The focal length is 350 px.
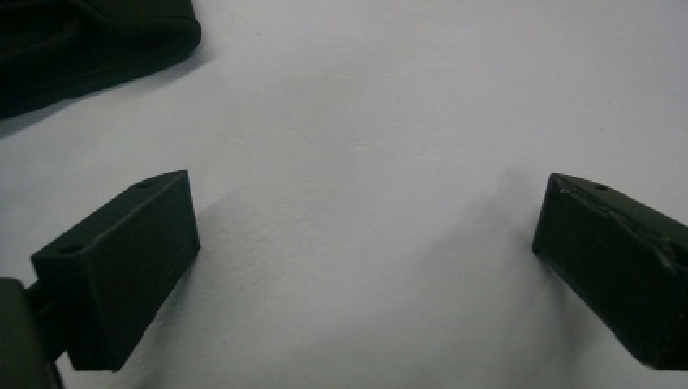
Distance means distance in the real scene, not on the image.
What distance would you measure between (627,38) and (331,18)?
0.11 meters

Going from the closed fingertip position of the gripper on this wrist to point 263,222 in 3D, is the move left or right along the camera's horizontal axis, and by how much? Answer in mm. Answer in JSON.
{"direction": "left", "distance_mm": 27}

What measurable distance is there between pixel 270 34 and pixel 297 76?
23 mm

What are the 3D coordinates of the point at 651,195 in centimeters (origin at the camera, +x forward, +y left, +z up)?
(10.6, -9.4, 0.0)

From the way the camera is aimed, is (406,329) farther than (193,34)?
No

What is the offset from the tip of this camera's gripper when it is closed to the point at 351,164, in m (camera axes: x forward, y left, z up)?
(0.000, 0.003, 0.005)

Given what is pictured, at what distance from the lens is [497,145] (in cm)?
11.2

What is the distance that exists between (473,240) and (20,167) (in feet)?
0.45

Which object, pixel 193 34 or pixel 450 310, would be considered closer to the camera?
pixel 450 310

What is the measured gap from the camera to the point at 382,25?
13.3cm

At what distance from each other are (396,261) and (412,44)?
0.08 m

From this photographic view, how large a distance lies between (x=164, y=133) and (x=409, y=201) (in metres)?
0.08

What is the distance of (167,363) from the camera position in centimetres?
8.4

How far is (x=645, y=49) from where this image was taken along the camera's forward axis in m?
0.13

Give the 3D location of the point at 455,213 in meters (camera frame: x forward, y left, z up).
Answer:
(0.102, -0.032, -0.005)

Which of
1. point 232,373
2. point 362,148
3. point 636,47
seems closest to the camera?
point 232,373

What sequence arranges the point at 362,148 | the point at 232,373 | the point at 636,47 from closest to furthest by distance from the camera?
the point at 232,373
the point at 362,148
the point at 636,47

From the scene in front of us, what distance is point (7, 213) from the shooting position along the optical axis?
3.91 inches

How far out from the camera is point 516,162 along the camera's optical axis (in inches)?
4.32

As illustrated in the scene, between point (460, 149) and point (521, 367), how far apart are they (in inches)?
2.45

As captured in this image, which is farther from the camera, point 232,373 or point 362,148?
point 362,148

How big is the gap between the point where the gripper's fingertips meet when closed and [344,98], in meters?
0.03

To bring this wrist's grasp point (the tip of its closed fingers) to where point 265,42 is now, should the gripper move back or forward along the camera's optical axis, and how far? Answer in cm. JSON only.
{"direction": "forward", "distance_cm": 2.0}

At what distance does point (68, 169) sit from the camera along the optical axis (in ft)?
0.34

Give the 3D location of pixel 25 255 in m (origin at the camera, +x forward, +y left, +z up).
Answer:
(0.095, 0.086, -0.016)

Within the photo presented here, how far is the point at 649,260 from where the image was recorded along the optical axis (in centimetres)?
5.7

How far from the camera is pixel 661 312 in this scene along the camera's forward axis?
56 mm
